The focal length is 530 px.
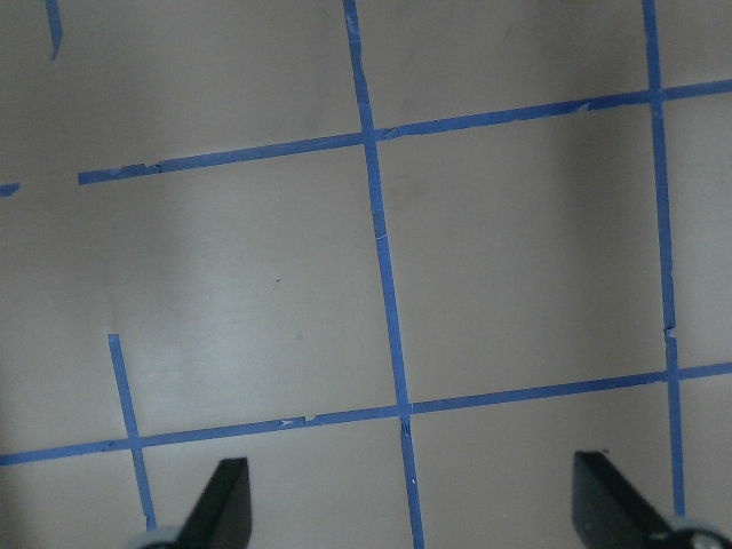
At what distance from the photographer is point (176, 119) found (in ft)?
1.44

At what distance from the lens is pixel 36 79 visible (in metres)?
0.43

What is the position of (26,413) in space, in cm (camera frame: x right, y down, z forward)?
(-31.2, 12.6, 48.4)

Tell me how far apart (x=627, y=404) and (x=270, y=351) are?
1.068 ft

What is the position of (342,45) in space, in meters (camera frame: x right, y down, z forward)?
(-0.020, -0.187, 0.429)

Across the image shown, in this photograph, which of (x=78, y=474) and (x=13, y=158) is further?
(x=78, y=474)

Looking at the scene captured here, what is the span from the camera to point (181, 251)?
45.9 cm

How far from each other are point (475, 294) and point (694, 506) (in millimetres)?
296

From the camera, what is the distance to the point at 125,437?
487mm

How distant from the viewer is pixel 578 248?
456mm

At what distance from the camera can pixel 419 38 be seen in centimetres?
42.7

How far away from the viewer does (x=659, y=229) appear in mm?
453

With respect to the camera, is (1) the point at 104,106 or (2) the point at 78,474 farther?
(2) the point at 78,474

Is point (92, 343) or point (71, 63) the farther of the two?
point (92, 343)

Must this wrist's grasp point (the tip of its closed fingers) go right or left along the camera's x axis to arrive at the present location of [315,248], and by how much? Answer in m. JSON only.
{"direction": "left", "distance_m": 0.057}

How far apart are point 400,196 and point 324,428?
22.1 centimetres

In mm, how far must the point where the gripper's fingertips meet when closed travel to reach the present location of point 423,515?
381

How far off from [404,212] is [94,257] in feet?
0.89

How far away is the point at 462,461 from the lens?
1.610ft

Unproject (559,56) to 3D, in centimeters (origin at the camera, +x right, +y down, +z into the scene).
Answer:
(15.6, -17.8, 42.9)

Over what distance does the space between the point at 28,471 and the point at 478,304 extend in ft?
1.46

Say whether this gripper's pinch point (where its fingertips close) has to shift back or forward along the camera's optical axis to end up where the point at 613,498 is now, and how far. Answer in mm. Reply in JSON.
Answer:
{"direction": "back", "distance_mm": 41}

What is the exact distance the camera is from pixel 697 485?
19.46 inches

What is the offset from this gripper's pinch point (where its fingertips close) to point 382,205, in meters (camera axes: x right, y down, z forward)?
(0.001, -0.118, 0.291)

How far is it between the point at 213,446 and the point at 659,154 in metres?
0.47
